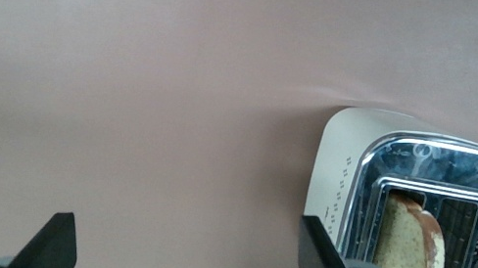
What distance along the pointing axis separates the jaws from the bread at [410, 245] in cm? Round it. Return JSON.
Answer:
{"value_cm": 17}
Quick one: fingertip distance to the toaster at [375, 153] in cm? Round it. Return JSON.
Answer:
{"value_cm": 26}
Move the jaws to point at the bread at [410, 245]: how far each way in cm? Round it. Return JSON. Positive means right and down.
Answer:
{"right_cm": 19, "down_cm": 11}
